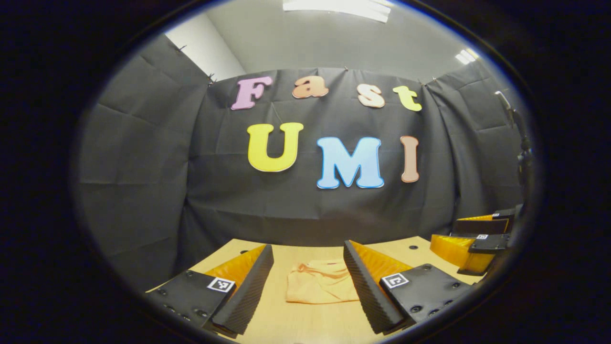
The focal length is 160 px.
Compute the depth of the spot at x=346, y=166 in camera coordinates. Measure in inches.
30.1
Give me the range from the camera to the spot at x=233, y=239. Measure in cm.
78.4
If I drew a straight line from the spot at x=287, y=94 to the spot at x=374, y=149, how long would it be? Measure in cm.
63.4
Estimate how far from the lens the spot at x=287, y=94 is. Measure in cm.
81.3
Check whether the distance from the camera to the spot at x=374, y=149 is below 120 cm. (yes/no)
yes
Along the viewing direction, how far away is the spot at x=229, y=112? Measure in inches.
33.3
